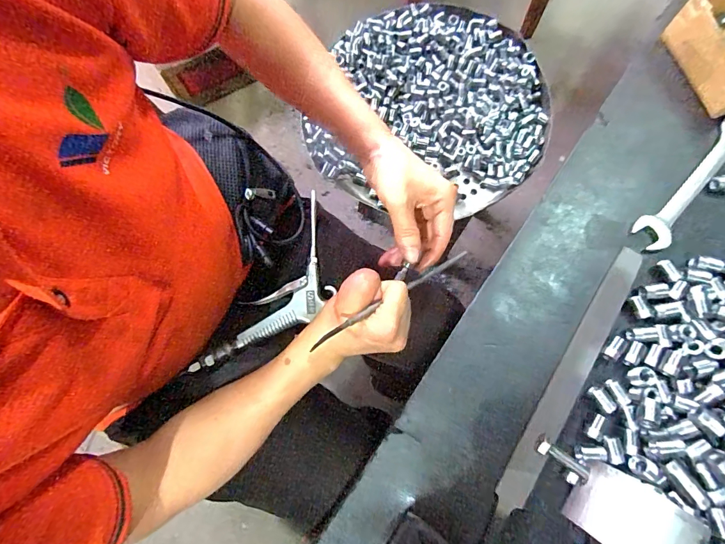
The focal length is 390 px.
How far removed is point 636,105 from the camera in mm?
412

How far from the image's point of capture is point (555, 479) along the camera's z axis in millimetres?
327

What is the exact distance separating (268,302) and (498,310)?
0.251m

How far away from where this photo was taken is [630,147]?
401 mm

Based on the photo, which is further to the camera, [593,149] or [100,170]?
[593,149]

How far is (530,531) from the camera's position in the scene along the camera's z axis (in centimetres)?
30.7

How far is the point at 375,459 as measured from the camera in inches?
13.04

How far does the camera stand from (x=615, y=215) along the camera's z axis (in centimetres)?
38.0

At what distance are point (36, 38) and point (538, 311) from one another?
0.388m

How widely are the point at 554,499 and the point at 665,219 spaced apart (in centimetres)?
27.3

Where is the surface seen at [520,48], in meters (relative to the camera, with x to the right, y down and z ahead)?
(0.257, -0.365, 0.639)

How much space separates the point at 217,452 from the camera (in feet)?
1.132

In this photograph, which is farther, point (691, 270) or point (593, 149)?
point (593, 149)

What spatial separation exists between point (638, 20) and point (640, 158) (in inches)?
43.57

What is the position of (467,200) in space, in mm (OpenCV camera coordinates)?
(165, -113, 617)

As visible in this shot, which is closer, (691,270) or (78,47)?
(78,47)

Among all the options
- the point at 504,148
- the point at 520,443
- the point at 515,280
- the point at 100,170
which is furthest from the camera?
the point at 504,148

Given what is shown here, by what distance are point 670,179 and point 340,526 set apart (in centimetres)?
44.5

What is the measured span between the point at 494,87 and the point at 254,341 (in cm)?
53.3

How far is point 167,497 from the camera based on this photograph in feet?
1.082

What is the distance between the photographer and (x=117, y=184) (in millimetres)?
232

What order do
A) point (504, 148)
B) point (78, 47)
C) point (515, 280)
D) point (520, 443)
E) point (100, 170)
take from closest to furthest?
point (78, 47), point (100, 170), point (520, 443), point (515, 280), point (504, 148)

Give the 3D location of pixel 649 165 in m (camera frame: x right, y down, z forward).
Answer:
(0.287, -0.106, 0.396)
